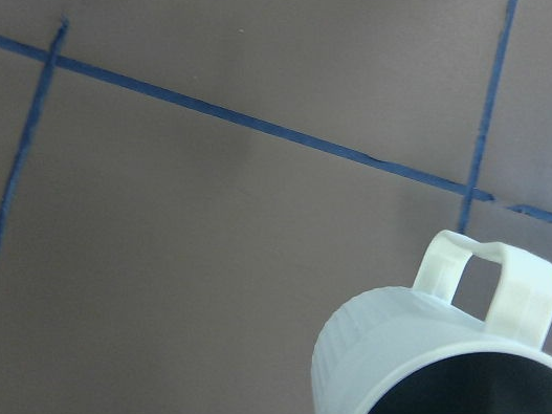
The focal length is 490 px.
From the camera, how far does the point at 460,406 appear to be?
21.3 centimetres

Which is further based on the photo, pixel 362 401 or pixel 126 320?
pixel 126 320

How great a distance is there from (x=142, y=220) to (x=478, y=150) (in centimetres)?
32.7

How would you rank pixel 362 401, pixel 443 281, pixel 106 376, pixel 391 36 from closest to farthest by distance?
pixel 362 401 → pixel 443 281 → pixel 106 376 → pixel 391 36

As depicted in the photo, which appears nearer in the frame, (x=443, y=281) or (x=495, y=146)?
(x=443, y=281)

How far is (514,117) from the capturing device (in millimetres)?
482

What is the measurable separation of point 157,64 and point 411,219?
275 millimetres

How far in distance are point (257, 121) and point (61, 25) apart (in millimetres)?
187

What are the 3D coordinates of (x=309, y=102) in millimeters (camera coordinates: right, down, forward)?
(31, -98, 453)

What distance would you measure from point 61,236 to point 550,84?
1.619 ft

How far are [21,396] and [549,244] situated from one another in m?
0.508

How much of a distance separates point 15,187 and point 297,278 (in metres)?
0.255

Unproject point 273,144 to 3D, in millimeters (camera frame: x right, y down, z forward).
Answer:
(-2, -58, 448)

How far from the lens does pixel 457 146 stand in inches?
18.62

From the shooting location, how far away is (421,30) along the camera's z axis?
47.0 cm

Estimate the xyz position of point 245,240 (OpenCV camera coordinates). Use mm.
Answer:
(-27, 30, 443)

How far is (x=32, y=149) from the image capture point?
421mm

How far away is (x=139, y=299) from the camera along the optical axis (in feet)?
1.411

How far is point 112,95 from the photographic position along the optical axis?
430mm

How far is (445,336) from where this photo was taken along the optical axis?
17.1 centimetres

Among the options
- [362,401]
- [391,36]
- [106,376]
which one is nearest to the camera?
[362,401]

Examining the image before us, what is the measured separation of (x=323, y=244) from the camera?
1.485 ft

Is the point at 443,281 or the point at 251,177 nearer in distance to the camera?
the point at 443,281
